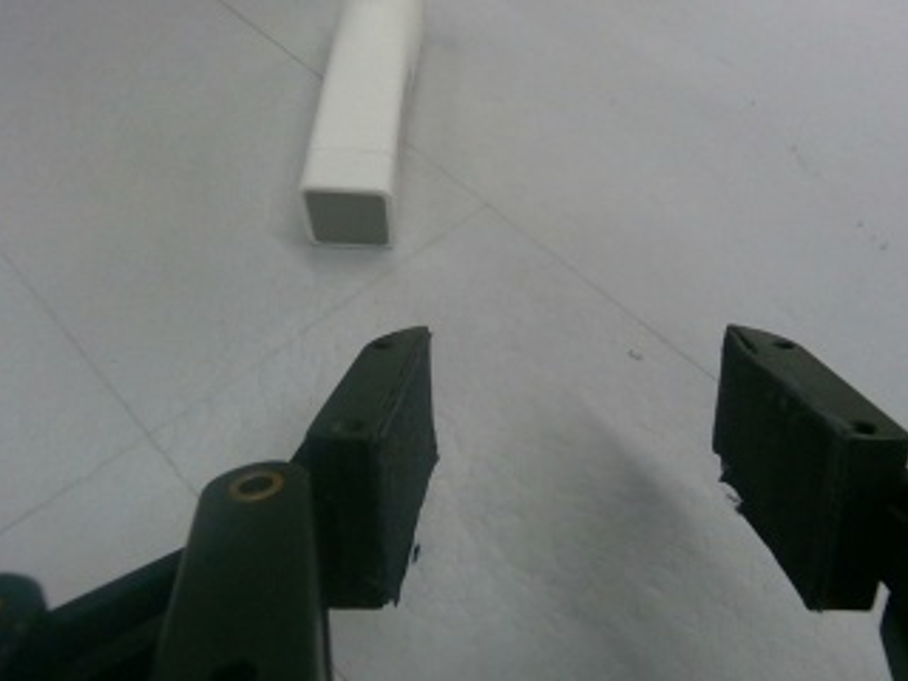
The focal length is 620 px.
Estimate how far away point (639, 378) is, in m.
0.136
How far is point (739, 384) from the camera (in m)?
0.090
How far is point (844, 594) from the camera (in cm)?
7.2
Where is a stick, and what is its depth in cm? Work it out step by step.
Pixel: (361, 120)
Edges: (315, 112), (402, 126)
Span in the image = √((402 − 315)² + (126 − 112)²) = 88 px
True span ≈ 2.0 cm
Depth = focal length × true span / span in the image = 620 × 2.0 / 88 = 14.1 cm
